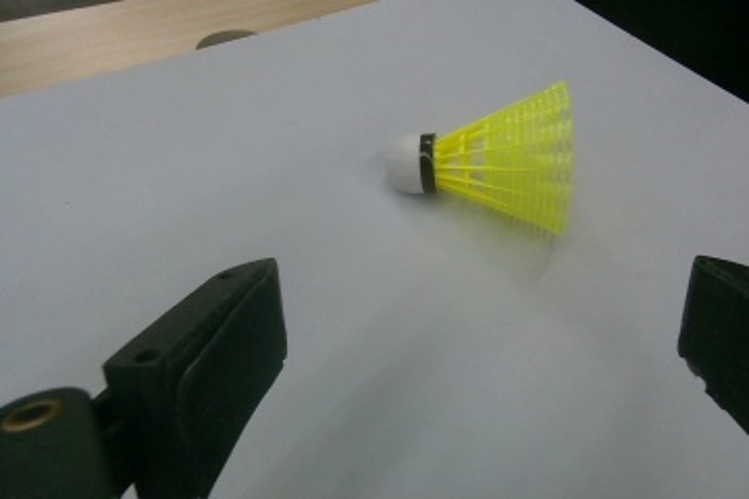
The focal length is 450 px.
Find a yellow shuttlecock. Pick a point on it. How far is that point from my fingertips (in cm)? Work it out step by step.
Where the fingertips would meet: pixel (476, 279), depth ≈ 11.4 cm
Yellow shuttlecock: pixel (500, 161), depth ≈ 19.0 cm
Forward = object depth − fingertip depth = 19.0 − 11.4 = 7.6 cm
Right of the fingertips ≈ 1.7 cm
Down from the fingertips ≈ -4.5 cm
Distance = √(forward² + right² + down²) = √(7.6² + 1.7² + (-4.5)²) = 9.0 cm
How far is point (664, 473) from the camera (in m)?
0.16
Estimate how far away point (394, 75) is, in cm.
26.8
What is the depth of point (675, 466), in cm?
16.1
